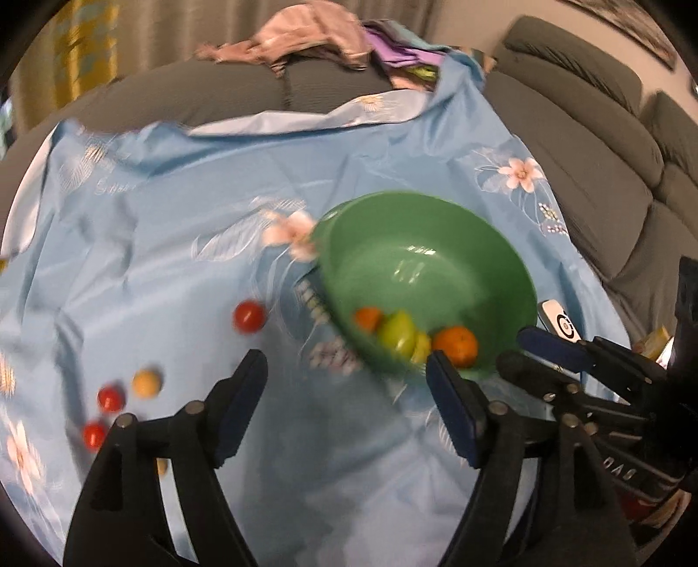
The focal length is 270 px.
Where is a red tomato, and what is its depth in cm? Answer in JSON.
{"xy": [248, 317], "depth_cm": 21.7}
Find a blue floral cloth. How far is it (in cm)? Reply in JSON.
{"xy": [174, 227], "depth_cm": 28.5}
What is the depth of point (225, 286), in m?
0.254
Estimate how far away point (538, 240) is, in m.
0.413
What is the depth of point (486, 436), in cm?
6.3
